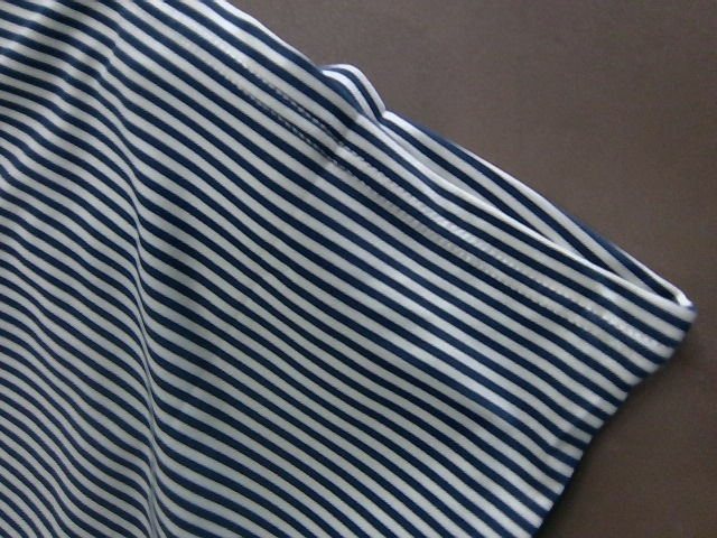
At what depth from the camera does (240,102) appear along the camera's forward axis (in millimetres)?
186

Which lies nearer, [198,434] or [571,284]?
[571,284]

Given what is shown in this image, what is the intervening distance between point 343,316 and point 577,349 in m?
0.08

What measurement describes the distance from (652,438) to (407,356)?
86 millimetres

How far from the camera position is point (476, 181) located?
0.18 meters

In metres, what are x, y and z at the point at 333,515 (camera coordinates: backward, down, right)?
(-0.192, 0.092, -0.010)

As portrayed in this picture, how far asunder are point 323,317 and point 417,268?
38mm

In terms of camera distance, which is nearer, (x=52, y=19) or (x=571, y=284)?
(x=571, y=284)

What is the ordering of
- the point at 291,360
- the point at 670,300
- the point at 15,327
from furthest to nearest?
the point at 15,327 → the point at 291,360 → the point at 670,300

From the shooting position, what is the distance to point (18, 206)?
0.21 meters

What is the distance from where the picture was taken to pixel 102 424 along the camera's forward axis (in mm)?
207

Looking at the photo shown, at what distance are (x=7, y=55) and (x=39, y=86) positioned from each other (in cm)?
1.5

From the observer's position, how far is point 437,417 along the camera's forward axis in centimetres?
18.5

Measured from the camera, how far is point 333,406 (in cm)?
19.2

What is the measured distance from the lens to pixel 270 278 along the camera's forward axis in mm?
191

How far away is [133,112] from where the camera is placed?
19.2 cm

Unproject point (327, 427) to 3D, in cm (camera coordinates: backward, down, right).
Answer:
(-19.3, 6.0, -1.2)

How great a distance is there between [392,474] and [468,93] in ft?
0.46

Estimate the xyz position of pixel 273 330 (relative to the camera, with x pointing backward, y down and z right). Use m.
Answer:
(-0.193, 0.023, -0.032)

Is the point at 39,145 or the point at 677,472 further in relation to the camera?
the point at 39,145

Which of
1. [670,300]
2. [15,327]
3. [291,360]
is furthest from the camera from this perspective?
[15,327]

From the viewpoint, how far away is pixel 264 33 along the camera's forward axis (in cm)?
18.4

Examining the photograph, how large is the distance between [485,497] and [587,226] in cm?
10.0
